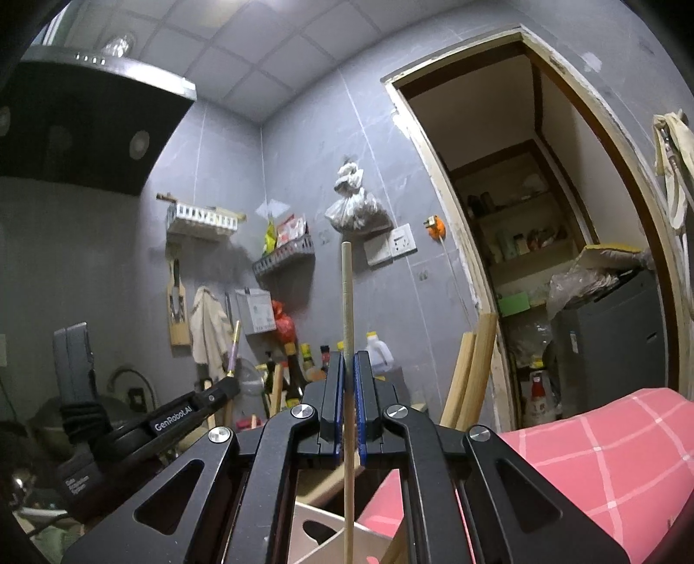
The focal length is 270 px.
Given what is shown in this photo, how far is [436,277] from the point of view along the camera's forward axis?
29.69 inches

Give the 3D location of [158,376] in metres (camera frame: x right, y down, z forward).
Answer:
(-0.551, 0.256, 0.620)

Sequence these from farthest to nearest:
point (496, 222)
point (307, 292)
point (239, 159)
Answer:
1. point (496, 222)
2. point (239, 159)
3. point (307, 292)

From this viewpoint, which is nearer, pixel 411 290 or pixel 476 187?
pixel 411 290

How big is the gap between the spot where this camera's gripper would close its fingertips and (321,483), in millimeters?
373

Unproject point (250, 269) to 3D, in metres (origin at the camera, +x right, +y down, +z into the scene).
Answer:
(-0.387, -0.083, 1.047)

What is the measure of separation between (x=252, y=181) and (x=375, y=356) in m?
1.010

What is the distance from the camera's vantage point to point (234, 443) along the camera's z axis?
2.57 inches

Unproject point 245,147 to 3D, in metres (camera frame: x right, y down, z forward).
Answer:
(-0.529, -0.762, 1.217)

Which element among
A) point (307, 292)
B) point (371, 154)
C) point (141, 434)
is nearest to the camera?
point (141, 434)

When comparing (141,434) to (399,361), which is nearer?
(141,434)

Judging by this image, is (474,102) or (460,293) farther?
(474,102)

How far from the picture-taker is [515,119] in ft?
4.568

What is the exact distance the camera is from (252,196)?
1.170 metres

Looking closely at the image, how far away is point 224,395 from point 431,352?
2.187 ft

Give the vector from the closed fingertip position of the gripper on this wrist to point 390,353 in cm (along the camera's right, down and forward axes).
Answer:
(13.2, 14.6, 61.7)

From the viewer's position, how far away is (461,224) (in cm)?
73.0

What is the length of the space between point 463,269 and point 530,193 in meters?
1.558

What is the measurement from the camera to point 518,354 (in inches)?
62.67

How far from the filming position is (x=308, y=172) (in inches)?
42.48

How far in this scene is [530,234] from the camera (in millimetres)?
1617

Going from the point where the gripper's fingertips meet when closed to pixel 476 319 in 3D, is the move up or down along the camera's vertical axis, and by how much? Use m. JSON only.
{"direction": "down", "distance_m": 0.047}

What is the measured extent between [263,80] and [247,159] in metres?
0.473

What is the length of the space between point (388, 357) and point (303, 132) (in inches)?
42.90

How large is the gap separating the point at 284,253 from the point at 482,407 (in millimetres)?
842

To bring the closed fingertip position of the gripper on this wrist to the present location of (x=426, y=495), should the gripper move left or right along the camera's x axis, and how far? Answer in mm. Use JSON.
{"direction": "right", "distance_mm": 18}

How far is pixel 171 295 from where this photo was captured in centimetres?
72.6
